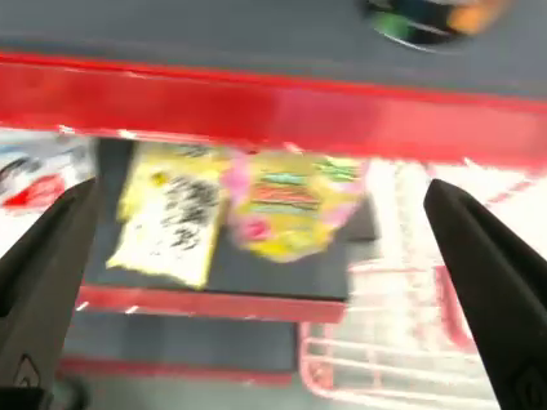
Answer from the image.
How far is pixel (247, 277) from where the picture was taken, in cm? 61.5 cm
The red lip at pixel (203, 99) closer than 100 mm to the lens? No
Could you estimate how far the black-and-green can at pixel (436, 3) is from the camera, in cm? 20.4 cm
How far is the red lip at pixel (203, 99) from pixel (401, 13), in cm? 10.5 cm
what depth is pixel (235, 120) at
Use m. 0.212 m
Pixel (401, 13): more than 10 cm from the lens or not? Yes
